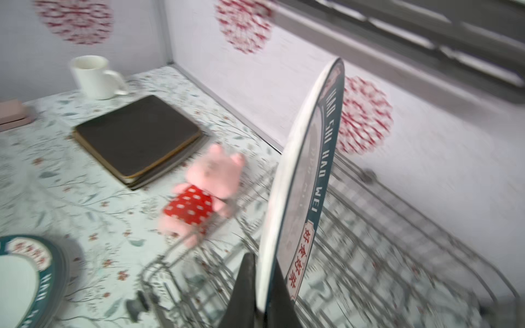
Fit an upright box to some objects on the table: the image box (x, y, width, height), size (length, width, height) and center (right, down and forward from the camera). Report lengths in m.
- pink pig plush toy: [159, 144, 86, 103]; [0.190, 0.110, 0.087]; [-0.117, 0.058, 0.380] m

